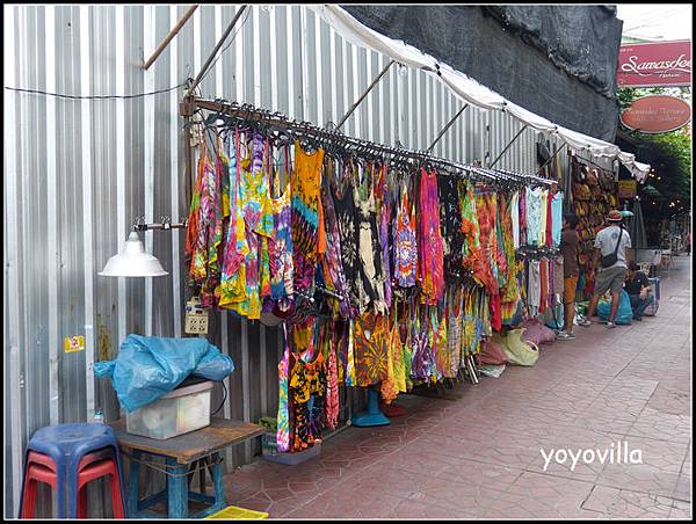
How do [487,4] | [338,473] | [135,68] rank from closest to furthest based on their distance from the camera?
[135,68] → [338,473] → [487,4]

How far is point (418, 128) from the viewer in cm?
768

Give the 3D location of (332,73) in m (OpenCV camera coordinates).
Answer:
(-0.14, -1.68, 6.14)

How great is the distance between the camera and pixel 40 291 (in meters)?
3.61

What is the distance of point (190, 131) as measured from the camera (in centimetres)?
438

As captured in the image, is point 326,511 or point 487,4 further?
point 487,4

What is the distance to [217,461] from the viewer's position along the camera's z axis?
4004 millimetres

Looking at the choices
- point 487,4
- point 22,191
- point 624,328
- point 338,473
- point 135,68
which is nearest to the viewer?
point 22,191

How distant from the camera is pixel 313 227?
4516mm

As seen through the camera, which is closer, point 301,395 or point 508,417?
point 301,395

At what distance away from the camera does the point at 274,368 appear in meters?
5.52

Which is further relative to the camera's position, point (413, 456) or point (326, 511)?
point (413, 456)

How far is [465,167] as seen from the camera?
22.1 ft

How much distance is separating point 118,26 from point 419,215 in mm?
2782

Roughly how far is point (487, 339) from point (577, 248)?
11.8 feet

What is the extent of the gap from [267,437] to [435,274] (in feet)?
6.39

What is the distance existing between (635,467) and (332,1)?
12.5ft

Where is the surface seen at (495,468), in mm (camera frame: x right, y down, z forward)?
(1057, 1480, 4934)

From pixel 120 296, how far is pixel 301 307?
3.79 ft

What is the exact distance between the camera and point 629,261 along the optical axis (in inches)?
516

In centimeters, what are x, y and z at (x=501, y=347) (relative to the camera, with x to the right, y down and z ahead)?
(190, 105, 854)

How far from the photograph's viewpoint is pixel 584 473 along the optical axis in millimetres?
4844

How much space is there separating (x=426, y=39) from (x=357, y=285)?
10.9 ft
